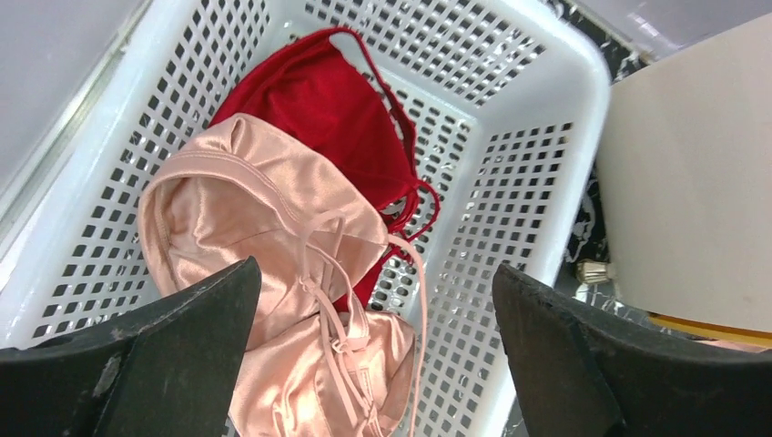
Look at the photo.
In the unaltered camera image, is the peach patterned padded bra located at (248, 196) to the left or right of the gripper? Answer: left
To slide the peach patterned padded bra located at (248, 196) to the horizontal centre of the photo, which way should it move, right or left? Answer: right
